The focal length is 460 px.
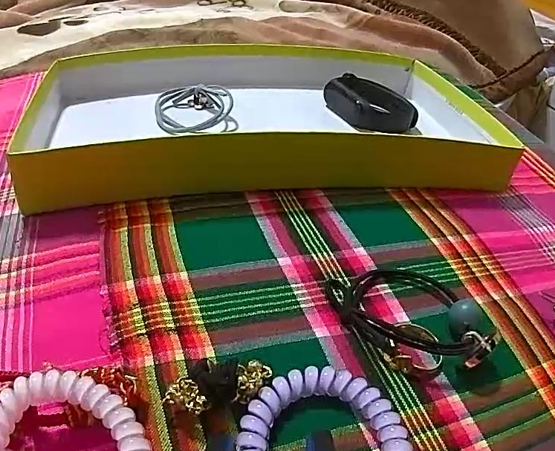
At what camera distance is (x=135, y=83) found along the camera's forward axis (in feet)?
1.030

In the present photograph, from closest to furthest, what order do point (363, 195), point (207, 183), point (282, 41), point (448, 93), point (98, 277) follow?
1. point (98, 277)
2. point (207, 183)
3. point (363, 195)
4. point (448, 93)
5. point (282, 41)

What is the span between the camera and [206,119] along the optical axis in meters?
0.279

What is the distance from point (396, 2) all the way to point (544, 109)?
37.8cm

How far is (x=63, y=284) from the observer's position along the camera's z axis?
165mm

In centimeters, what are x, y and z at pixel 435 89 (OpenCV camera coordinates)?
(12.2, -11.2, 33.5)

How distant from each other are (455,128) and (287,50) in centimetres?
13.7

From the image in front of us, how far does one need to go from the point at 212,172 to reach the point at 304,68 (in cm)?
17.2

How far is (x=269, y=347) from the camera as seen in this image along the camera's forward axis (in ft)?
0.497

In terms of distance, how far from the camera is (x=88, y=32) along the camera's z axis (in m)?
0.644

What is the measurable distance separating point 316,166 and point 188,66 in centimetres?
15.6

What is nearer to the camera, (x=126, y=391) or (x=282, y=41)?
(x=126, y=391)

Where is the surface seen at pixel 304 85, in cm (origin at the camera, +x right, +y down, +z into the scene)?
(2.1, -11.2, 34.9)

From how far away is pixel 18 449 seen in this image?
0.358ft

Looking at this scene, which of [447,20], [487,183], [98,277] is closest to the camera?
[98,277]

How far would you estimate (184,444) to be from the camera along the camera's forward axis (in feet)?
0.392

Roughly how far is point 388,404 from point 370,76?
292 millimetres

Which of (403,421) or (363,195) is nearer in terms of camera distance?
(403,421)

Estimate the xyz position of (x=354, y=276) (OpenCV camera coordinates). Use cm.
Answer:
(3.2, 2.1, 18.4)

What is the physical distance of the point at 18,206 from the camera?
0.193m

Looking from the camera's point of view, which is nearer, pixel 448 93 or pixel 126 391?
pixel 126 391

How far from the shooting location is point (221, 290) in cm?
17.1

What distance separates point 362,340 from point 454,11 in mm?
881
